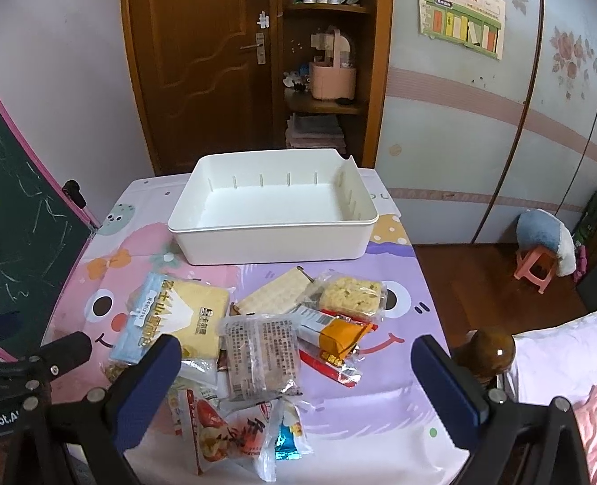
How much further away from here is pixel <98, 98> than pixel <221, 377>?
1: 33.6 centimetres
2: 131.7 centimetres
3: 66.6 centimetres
3
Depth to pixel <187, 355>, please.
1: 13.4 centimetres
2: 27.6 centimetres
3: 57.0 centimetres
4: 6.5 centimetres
2
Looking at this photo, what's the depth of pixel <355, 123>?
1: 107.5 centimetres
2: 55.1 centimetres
1
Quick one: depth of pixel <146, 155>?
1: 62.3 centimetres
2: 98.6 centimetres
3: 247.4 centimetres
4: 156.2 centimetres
4
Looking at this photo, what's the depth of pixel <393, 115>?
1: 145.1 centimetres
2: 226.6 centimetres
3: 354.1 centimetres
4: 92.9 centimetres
4
